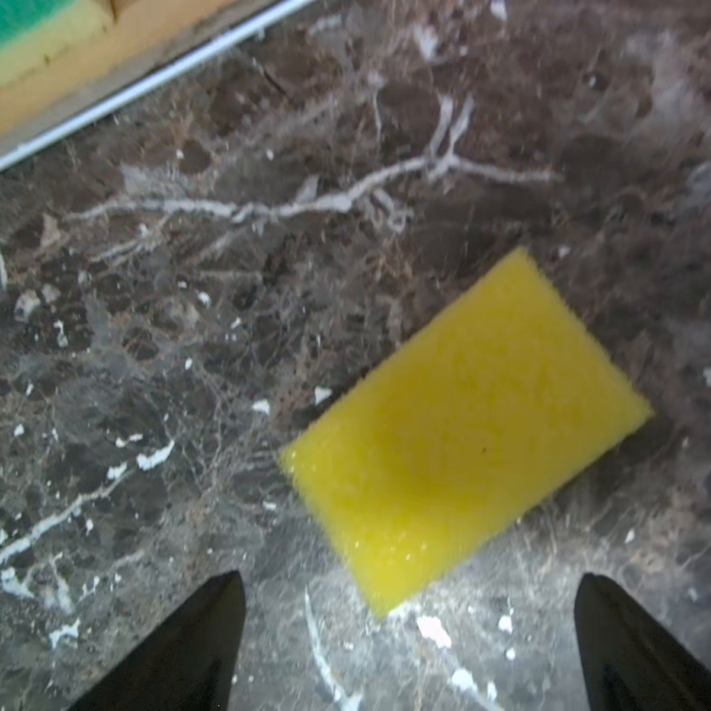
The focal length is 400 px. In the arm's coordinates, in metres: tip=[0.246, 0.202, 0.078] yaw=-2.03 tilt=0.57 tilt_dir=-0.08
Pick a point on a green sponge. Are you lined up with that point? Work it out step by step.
Green sponge: pixel (2, 38)
Spot straight below the gripper: (432, 530)
Gap right in the picture ≈ -0.179 m
Gap up in the picture ≈ 0.185 m
Picture right, in the arm's axes = (cos(yaw), sin(yaw)) = (cos(-2.03), sin(-2.03)) = (-0.443, -0.896)
Picture up, in the arm's axes = (-sin(yaw), cos(yaw)) = (0.896, -0.443)
Move = gap right · picture right + gap up · picture up = -0.179 · (-0.443, -0.896) + 0.185 · (0.896, -0.443) = (0.245, 0.078) m
New position = tip + move = (0.246, 0.202) + (0.245, 0.078) = (0.491, 0.280) m
Length of the move = √(0.245² + 0.078²) = 0.257 m
Lined up (within 0.02 m)? 0.257 ≥ 0.02, so no
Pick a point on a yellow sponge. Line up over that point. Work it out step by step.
Yellow sponge: pixel (500, 401)
Spot straight below the gripper: (432, 530)
Gap right in the picture ≈ 0.023 m
Gap up in the picture ≈ 0.041 m
Picture right, in the arm's axes = (cos(yaw), sin(yaw)) = (cos(-2.03), sin(-2.03)) = (-0.443, -0.896)
Picture up, in the arm's axes = (-sin(yaw), cos(yaw)) = (0.896, -0.443)
Move = gap right · picture right + gap up · picture up = 0.023 · (-0.443, -0.896) + 0.041 · (0.896, -0.443) = (0.027, -0.039) m
New position = tip + move = (0.246, 0.202) + (0.027, -0.039) = (0.273, 0.163) m
Length of the move = √(0.027² + (-0.039)²) = 0.047 m
Lined up to begin with (within 0.02 m)? 0.047 ≥ 0.02, so no
